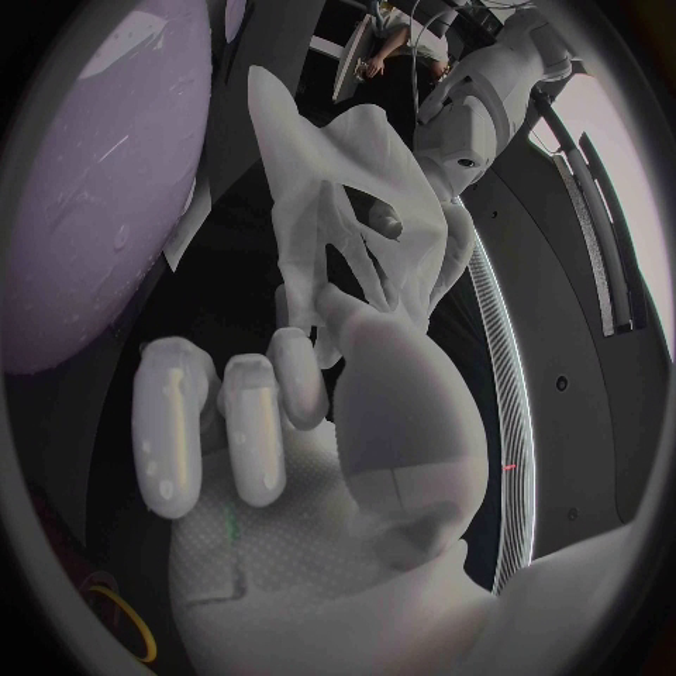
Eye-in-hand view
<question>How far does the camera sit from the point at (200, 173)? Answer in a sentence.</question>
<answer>Seen from the camera, the point at (200, 173) lies at a depth of 21.1 cm.</answer>
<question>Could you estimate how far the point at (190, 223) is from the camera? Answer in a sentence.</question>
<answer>Along the camera's viewing axis, the point at (190, 223) is 23.4 cm out.</answer>
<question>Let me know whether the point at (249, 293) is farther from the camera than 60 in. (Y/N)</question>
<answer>N.</answer>
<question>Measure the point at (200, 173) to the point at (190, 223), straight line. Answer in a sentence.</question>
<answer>Taking depth into account, the point at (200, 173) and the point at (190, 223) are 6.6 cm apart.</answer>
